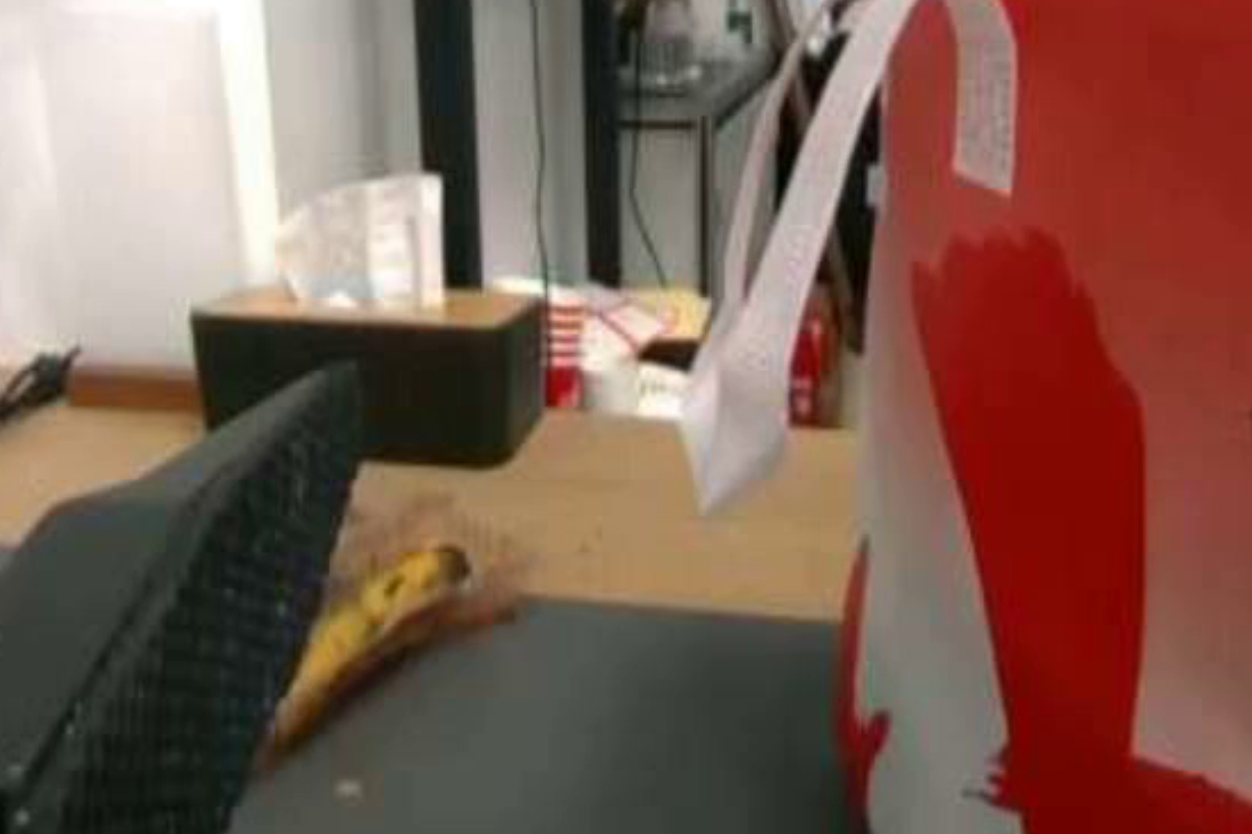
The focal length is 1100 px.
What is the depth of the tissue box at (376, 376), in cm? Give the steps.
True size ≈ 23.8 cm
Edges: (199, 372), (540, 380)
Size in the image = √((540 - 199)² + (380 - 372)²) = 341 px
Depth = focal length · true size / size in the image = 1100 · 23.8 / 341 = 76.8 cm
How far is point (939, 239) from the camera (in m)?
0.266
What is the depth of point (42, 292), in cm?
91.6
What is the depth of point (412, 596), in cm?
54.6
